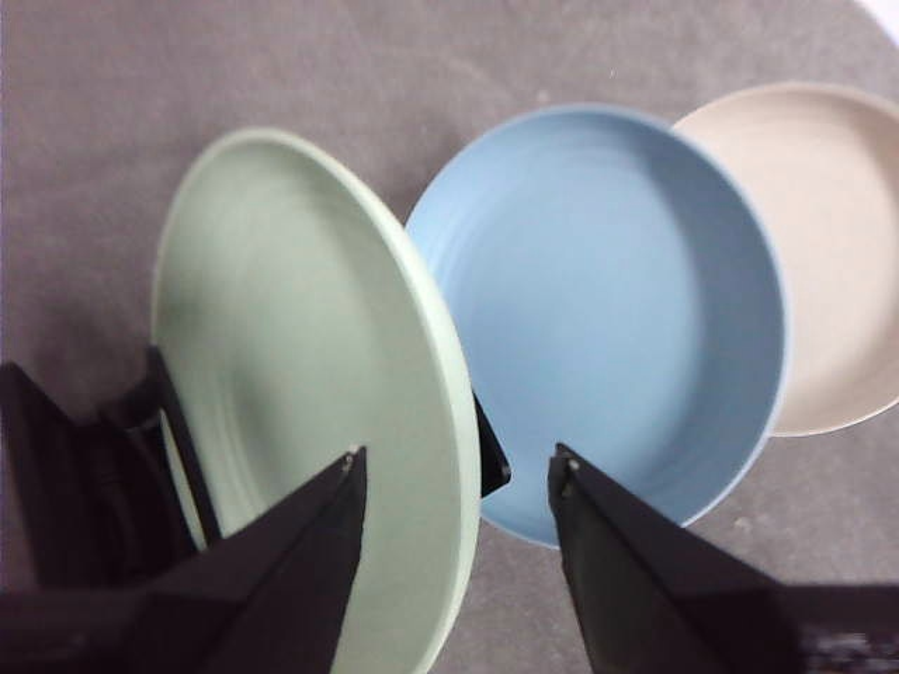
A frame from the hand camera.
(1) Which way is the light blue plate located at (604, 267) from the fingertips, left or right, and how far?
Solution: right: 67 millimeters
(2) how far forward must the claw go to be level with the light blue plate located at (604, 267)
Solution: 175 millimeters
